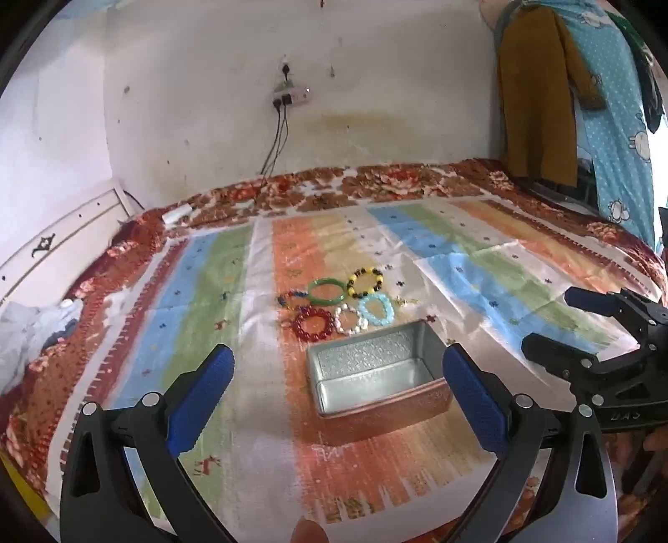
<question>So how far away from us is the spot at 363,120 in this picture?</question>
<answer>Approximately 40.6in</answer>
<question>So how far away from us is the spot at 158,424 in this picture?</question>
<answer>Approximately 2.1in</answer>
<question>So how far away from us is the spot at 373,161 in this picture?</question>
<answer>Approximately 45.1in</answer>
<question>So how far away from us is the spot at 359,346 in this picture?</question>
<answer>Approximately 11.1in</answer>
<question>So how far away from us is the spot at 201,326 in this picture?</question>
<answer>Approximately 15.6in</answer>
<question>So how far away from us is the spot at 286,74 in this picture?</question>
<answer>Approximately 33.7in</answer>
